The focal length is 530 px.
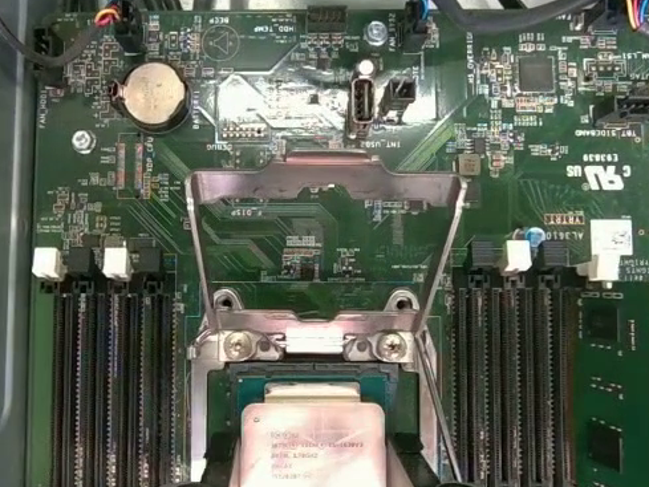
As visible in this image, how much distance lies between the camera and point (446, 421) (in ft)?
0.54

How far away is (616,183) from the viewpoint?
0.572 ft

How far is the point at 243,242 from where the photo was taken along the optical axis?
0.17 m

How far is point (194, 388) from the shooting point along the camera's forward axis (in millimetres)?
159

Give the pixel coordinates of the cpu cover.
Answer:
(327, 183)

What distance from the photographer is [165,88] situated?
16.2 cm

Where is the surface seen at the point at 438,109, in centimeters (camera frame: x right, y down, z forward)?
(3.6, -4.3, 17.3)

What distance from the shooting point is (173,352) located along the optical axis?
16.0 cm

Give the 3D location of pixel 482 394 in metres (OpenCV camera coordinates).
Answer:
(0.048, 0.046, 0.164)

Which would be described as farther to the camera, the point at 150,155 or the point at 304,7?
the point at 304,7

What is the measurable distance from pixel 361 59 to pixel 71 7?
0.10 meters

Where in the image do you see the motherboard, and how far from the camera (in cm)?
[262,101], 16.9 cm

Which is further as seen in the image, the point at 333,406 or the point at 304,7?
the point at 304,7

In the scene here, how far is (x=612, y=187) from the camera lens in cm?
17.4

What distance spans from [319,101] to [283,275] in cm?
5.7

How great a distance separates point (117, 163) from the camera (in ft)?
0.54

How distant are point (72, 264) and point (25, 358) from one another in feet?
0.13

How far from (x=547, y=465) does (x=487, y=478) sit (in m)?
0.02
